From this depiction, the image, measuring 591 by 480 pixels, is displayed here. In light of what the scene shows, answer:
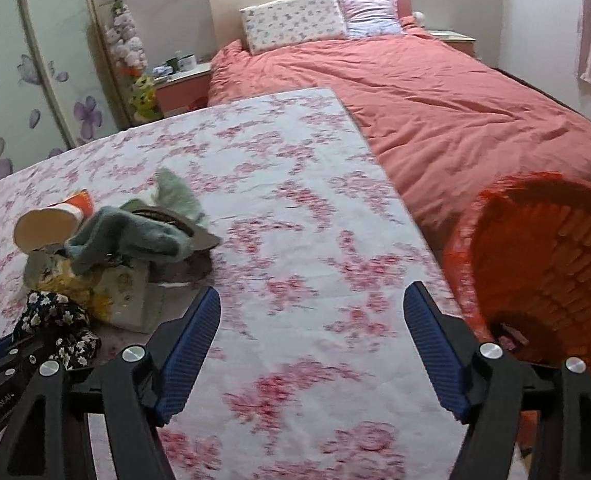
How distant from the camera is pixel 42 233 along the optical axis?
8.66 inches

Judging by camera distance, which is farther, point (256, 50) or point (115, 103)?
point (115, 103)

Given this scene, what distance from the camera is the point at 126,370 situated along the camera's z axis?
0.067 m

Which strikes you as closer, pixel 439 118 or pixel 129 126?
pixel 439 118

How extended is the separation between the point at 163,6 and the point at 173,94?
2.291ft

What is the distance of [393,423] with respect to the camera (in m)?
0.136

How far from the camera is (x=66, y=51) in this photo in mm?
1273

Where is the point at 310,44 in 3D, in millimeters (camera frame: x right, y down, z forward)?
(78, -1217, 1715)

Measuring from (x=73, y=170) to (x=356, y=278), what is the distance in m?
0.455

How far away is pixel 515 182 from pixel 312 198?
19.7cm

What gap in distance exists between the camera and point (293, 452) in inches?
5.24

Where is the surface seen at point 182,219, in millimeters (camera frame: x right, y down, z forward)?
(-85, -14, 227)

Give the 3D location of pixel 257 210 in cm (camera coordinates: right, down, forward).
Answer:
(-3.2, -2.5, 26.7)

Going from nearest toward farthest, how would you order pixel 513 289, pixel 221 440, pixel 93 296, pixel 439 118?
pixel 221 440, pixel 93 296, pixel 513 289, pixel 439 118

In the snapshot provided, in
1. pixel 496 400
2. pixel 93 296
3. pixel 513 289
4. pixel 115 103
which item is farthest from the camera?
pixel 115 103

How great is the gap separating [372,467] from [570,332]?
36.5 centimetres

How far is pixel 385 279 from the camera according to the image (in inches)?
7.85

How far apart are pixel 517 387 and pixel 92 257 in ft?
0.763

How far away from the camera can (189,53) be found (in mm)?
1928

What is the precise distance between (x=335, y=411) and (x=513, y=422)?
0.372 ft

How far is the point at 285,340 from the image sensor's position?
0.180 m

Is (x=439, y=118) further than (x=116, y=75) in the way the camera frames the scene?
No

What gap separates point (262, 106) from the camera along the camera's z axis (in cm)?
43.2
